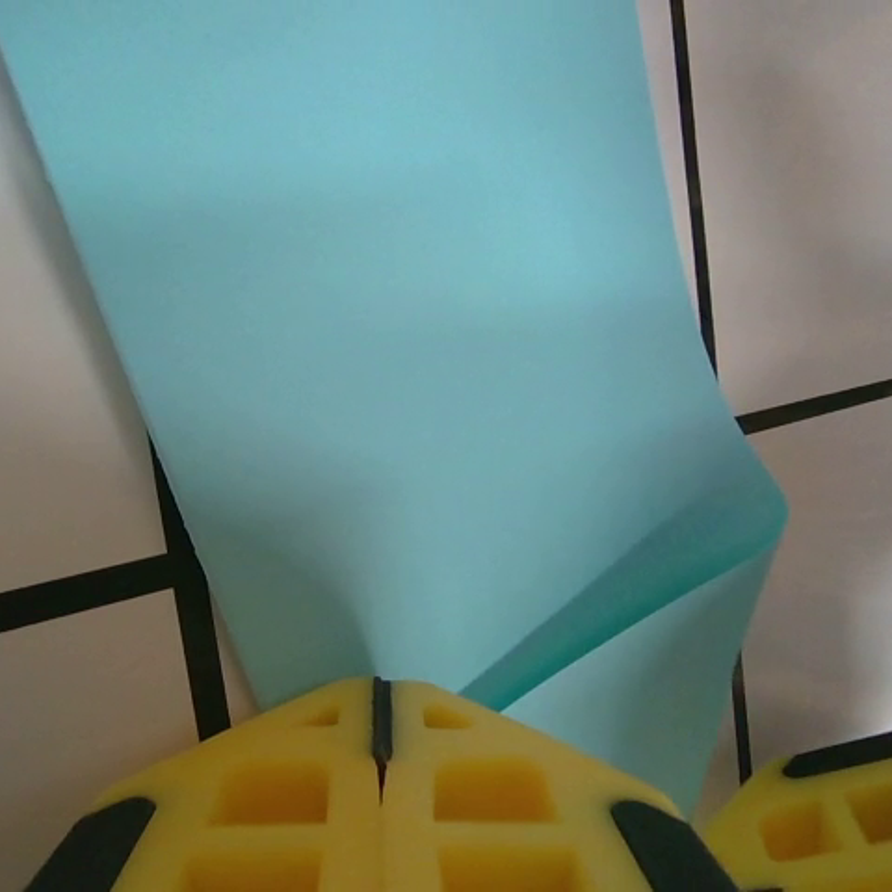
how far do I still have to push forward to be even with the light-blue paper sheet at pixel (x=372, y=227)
Only counting the approach direction, the light-blue paper sheet at pixel (x=372, y=227) is forward of the fingertip plane by 1.1 inches.
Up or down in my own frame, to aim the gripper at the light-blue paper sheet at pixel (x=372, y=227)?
In the tool frame, the vertical direction toward the light-blue paper sheet at pixel (x=372, y=227) is up.
